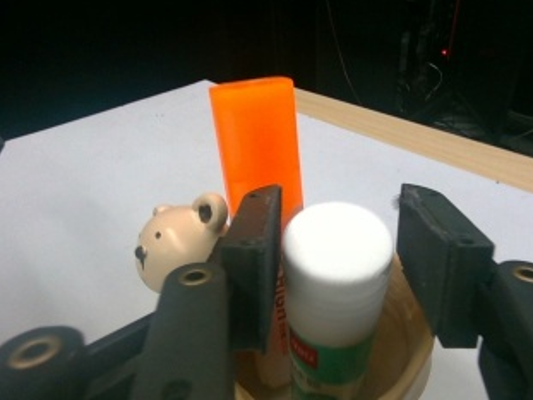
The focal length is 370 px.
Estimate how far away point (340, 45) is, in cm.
136.1
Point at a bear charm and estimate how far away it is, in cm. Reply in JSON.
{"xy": [173, 237], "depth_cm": 9.3}
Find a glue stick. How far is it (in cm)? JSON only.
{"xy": [335, 278], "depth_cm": 7.0}
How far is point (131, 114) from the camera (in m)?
0.426
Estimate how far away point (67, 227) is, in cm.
26.0
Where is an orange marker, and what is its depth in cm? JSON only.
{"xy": [257, 143], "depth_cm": 10.5}
